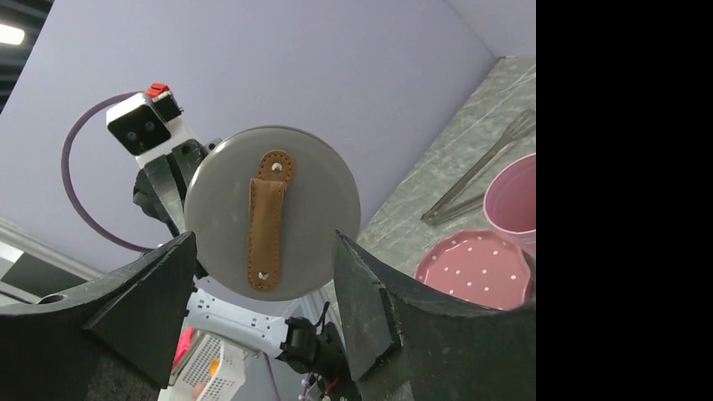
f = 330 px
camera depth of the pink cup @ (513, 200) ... 0.408 m
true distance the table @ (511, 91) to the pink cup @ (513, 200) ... 0.404 m
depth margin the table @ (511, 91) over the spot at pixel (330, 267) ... 0.483 m
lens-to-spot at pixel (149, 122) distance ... 0.281 m
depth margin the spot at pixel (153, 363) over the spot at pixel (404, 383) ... 0.029 m
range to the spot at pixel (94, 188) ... 0.803 m
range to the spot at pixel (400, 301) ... 0.073 m
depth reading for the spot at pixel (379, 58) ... 0.768 m
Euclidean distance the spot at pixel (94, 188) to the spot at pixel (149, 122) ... 0.620 m
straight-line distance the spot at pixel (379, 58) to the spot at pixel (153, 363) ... 0.821 m
